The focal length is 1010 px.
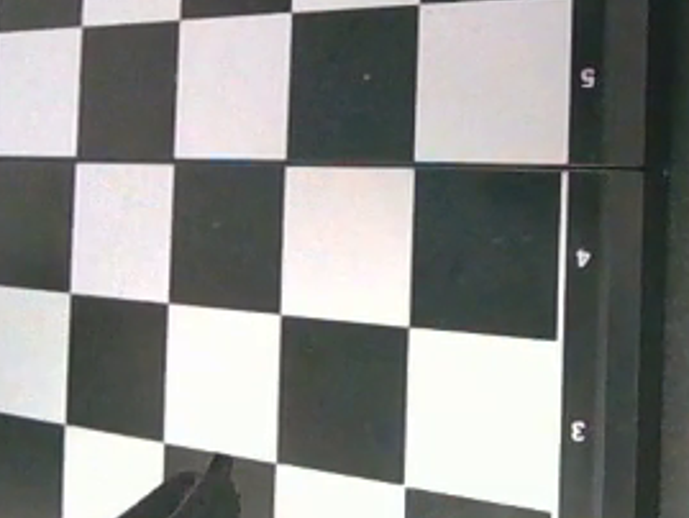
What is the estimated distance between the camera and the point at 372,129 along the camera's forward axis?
20.4cm

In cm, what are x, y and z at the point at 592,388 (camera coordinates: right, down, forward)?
(4.5, 2.4, 18.1)

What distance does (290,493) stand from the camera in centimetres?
21.9

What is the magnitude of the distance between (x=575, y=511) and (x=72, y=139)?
148 millimetres

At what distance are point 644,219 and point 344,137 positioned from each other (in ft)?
0.21

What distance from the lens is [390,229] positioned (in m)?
0.20

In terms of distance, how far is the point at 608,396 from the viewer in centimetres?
18.1

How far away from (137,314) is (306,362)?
4.8cm

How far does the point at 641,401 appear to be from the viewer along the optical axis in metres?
0.18

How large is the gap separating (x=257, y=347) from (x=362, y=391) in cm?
2.8

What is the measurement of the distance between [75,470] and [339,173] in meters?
0.10

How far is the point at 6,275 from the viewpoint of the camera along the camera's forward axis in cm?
26.7

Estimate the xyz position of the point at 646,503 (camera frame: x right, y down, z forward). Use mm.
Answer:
(56, 45, 185)

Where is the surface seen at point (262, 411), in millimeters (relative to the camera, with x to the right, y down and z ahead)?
(-17, 32, 222)

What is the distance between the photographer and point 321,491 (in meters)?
0.21

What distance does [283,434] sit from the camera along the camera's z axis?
0.22 metres

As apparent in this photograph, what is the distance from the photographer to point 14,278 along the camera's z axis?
265 mm

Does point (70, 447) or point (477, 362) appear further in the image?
point (70, 447)

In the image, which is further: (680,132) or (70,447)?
(70,447)

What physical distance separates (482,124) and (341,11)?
4.1 centimetres
